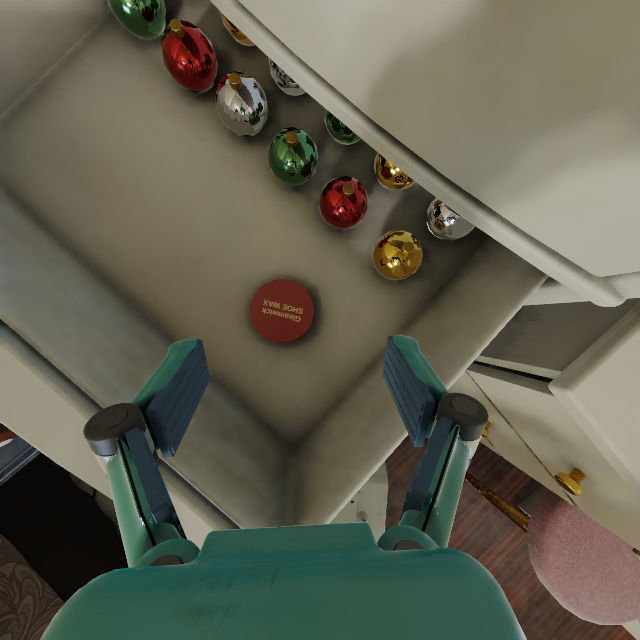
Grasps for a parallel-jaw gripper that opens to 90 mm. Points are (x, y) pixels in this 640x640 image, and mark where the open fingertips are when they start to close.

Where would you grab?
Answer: [[266, 346], [299, 276]]

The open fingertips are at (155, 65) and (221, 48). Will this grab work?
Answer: Yes

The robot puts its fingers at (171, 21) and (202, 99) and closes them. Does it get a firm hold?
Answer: Yes

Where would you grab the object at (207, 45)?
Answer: [[156, 71], [223, 47]]

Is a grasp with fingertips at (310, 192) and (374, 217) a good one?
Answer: Yes

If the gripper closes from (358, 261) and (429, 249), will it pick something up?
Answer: Yes

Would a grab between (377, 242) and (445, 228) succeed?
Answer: No

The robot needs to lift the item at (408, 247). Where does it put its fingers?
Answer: [[375, 228], [414, 284]]

